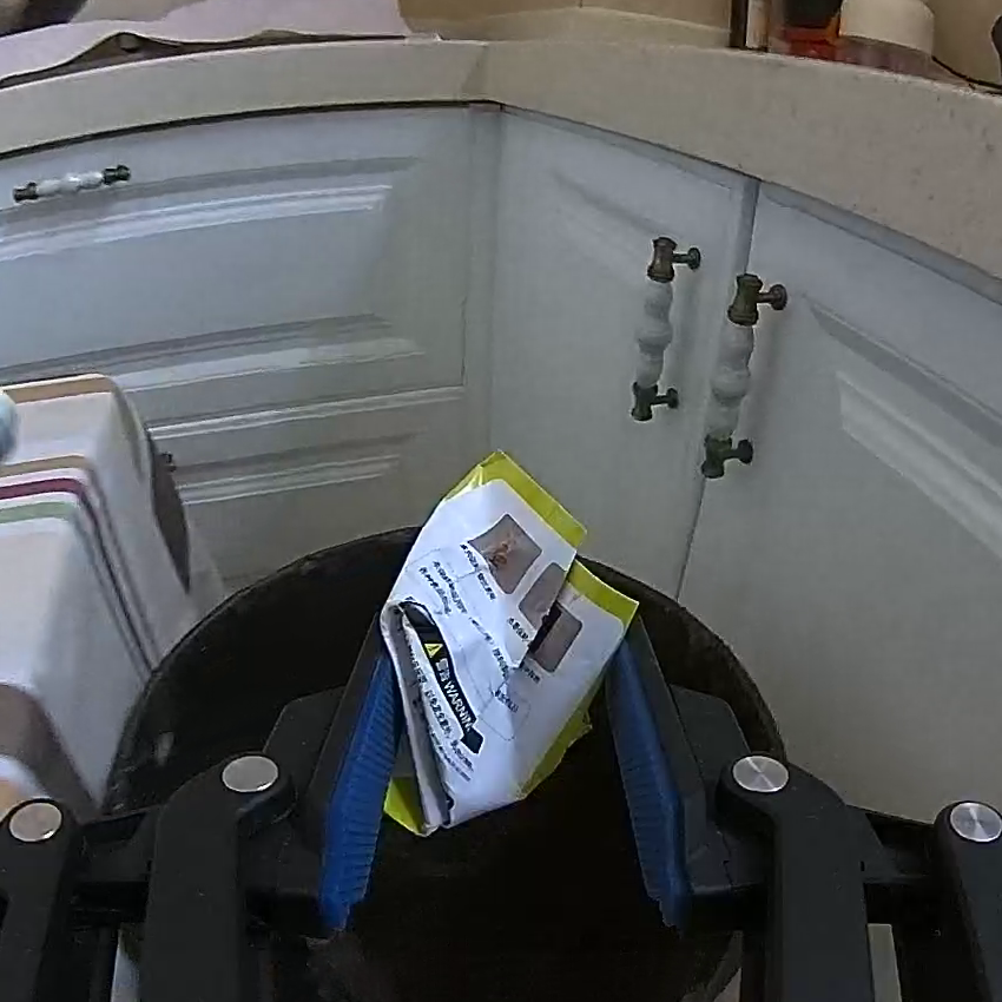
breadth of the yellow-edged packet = 0.035 meters
